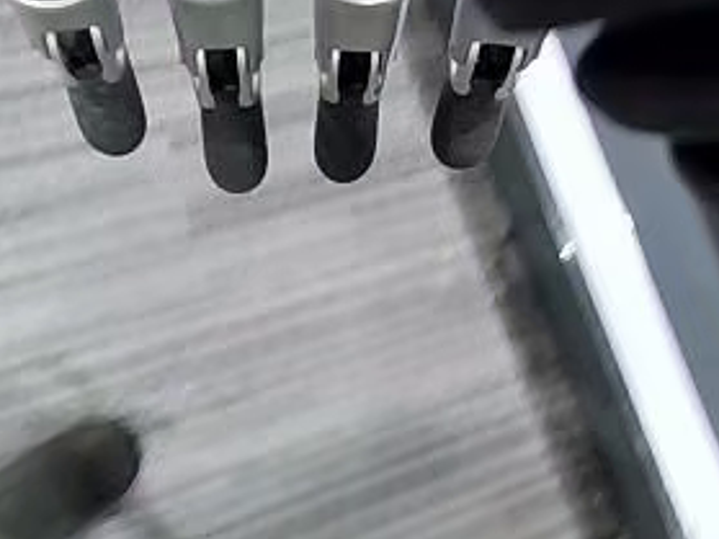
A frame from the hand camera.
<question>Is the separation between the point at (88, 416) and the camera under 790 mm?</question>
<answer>yes</answer>
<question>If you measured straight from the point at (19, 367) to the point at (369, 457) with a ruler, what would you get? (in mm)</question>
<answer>248 mm</answer>
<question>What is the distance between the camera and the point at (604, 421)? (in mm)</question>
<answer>570 mm</answer>
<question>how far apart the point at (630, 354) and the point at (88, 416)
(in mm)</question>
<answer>339 mm</answer>
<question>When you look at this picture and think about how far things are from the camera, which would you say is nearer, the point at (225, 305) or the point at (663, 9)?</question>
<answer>the point at (663, 9)</answer>
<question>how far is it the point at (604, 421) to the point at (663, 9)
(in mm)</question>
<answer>535 mm</answer>
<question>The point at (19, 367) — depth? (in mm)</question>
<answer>509 mm</answer>
